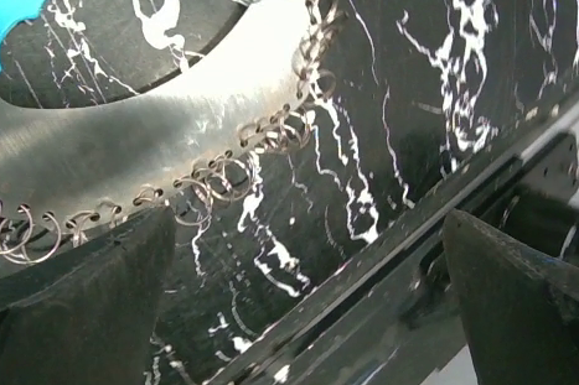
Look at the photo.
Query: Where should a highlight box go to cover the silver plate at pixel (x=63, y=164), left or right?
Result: left
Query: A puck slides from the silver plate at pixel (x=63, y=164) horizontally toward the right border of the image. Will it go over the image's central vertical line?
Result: yes
